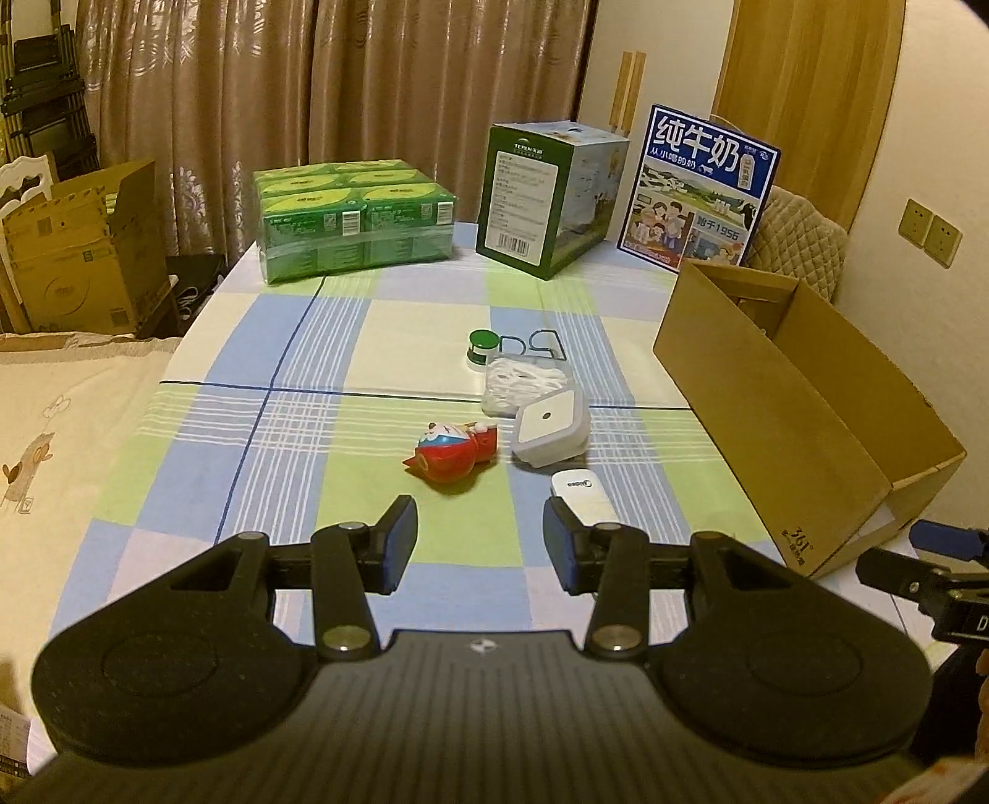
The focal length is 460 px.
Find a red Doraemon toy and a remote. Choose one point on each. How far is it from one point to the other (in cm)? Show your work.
Red Doraemon toy: at (448, 453), depth ≈ 32.5 cm
Remote: at (581, 490), depth ≈ 34.5 cm
Difference across the image ≈ 10.6 cm
Depth difference = 34.5 - 32.5 = 2.0 cm
Total distance = √(difference across the image² + depth difference²) = √(10.6² + 2.0²) = 10.8 cm
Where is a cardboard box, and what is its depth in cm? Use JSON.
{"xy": [829, 439], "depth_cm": 27.6}
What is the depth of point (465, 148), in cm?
138.9
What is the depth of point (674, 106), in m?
0.766
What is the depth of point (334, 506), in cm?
31.9
